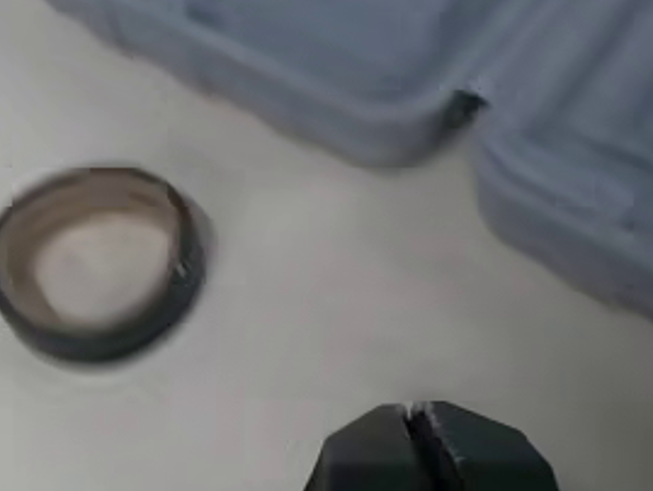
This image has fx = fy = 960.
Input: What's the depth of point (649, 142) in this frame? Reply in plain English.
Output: The distance from the camera to point (649, 142) is 7.6 in.
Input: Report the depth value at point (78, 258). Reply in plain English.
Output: The distance between the lens and point (78, 258) is 7.8 in.
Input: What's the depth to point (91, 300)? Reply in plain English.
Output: Looking through the camera, point (91, 300) is about 7.5 in away.
